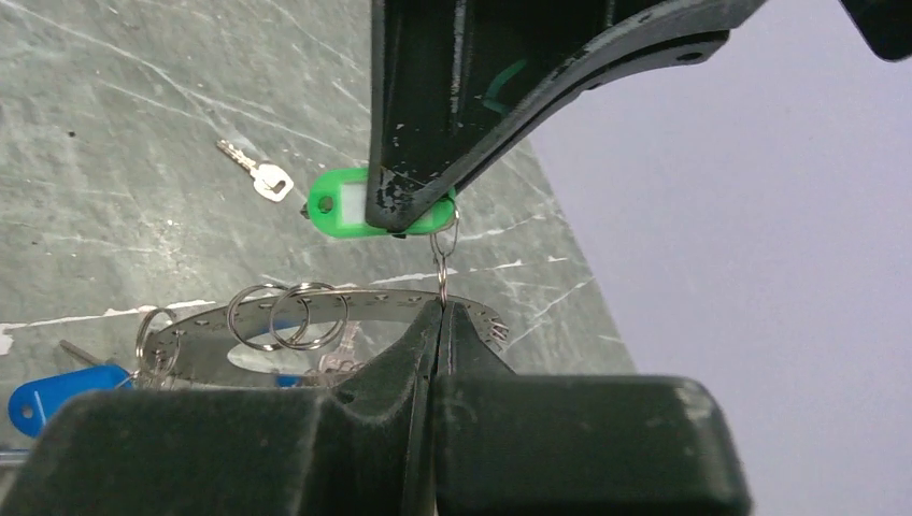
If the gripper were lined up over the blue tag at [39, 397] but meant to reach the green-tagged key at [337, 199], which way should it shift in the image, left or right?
right
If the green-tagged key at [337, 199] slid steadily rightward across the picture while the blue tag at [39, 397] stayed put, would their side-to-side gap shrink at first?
no
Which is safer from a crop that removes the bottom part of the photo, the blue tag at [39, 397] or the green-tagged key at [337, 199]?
the green-tagged key
